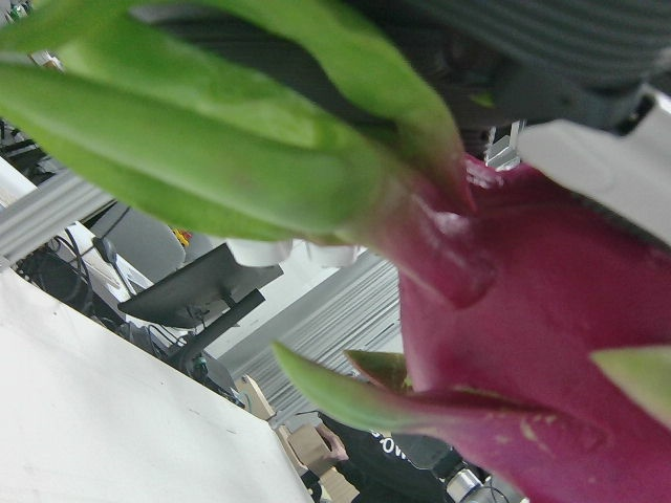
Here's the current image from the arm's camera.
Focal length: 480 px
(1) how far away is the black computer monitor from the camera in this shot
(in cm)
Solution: 114.0 cm from the camera.
